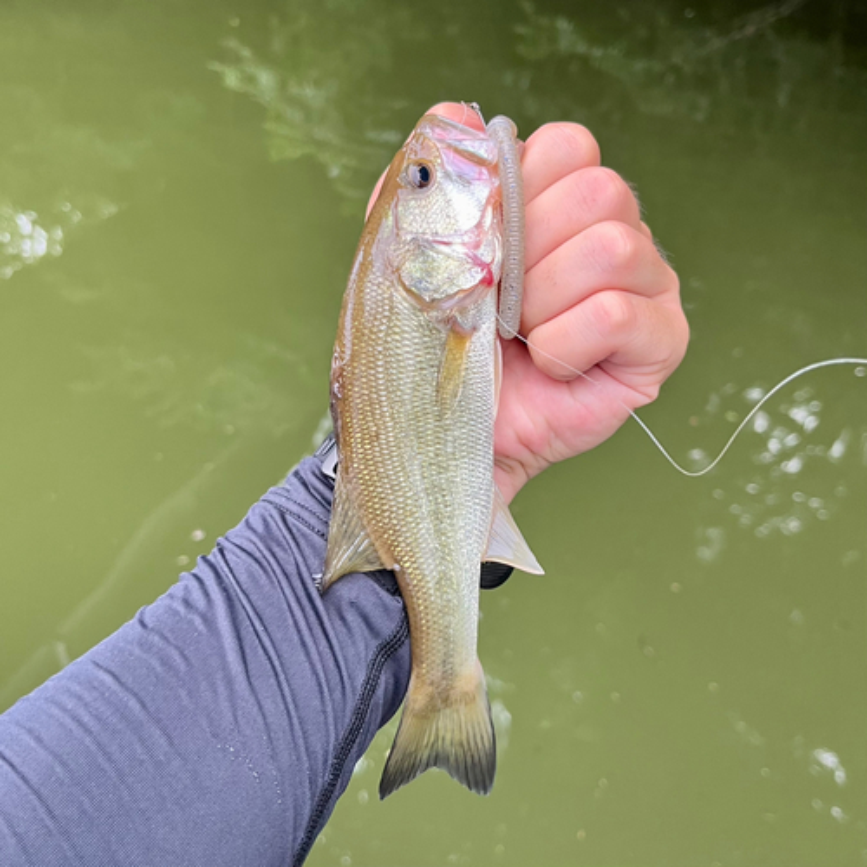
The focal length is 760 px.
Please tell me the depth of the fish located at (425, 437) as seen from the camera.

around 0.248 metres

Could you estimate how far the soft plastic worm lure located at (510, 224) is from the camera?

around 0.240 metres

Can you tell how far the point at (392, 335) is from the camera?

around 0.245 metres

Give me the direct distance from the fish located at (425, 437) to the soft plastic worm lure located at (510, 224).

around 0.073 metres

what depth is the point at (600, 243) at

around 0.238 metres

